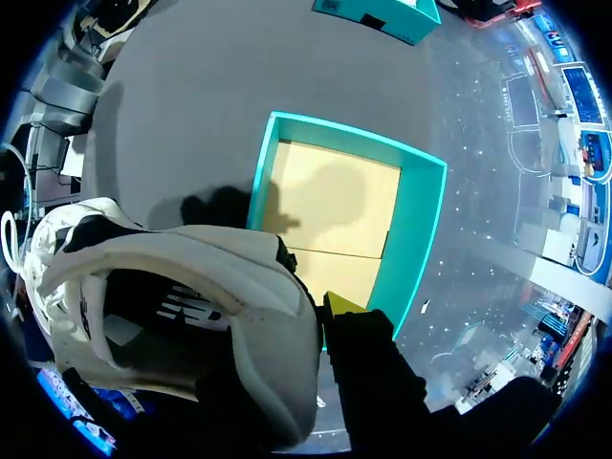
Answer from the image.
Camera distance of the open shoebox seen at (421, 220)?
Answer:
13.1 inches
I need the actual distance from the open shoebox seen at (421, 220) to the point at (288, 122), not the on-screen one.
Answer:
11.1 inches
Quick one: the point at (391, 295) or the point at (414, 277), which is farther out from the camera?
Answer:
the point at (391, 295)
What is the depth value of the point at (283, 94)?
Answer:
14.2 inches
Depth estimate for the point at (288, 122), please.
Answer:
10.4 inches
